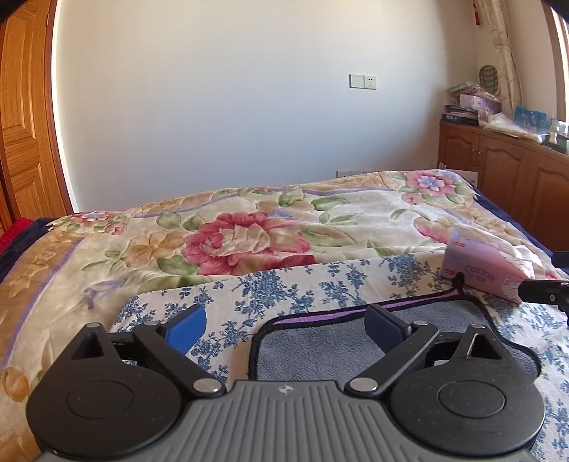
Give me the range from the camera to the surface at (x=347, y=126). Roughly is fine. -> 142 cm
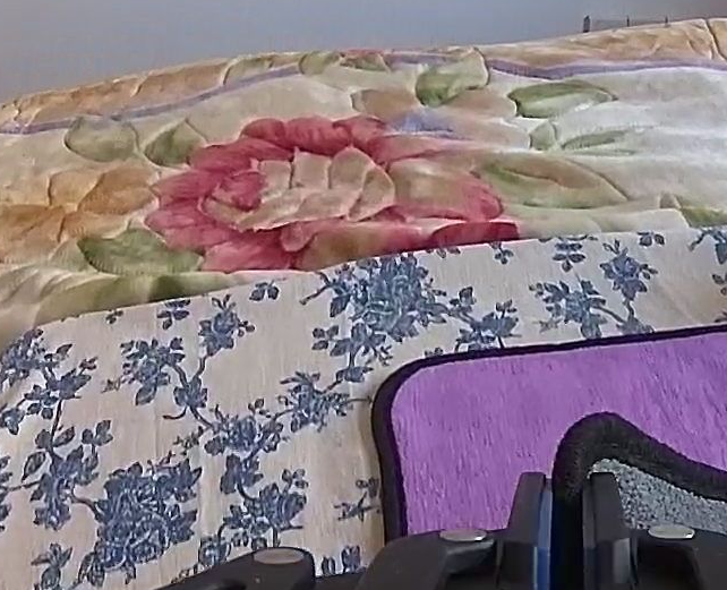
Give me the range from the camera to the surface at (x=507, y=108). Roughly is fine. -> 76 cm
